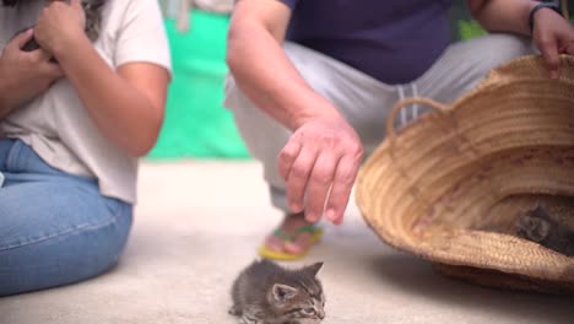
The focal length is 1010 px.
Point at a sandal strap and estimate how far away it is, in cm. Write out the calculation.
Location: (296, 232)
Endpoints: (274, 235), (318, 228)
Size in pixels = √((318 - 274)² + (235 - 228)²) = 45 px
True size ≈ 10.6 cm
Depth = focal length · true size / size in pixels = 1010 · 10.6 / 45 = 237.9 cm
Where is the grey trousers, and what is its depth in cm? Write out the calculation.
Location: (367, 96)
Endpoints: (242, 135), (531, 44)
Size in pixels = √((531 - 242)² + (135 - 44)²) = 303 px
True size ≈ 69.1 cm
Depth = focal length · true size / size in pixels = 1010 · 69.1 / 303 = 230.3 cm
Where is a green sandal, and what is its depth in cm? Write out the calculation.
Location: (291, 238)
Endpoints: (260, 255), (321, 230)
Size in pixels = √((321 - 260)² + (255 - 230)²) = 66 px
True size ≈ 15.1 cm
Depth = focal length · true size / size in pixels = 1010 · 15.1 / 66 = 231.1 cm
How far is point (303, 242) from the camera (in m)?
2.322
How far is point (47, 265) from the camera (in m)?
1.956
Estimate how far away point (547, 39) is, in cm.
199.5
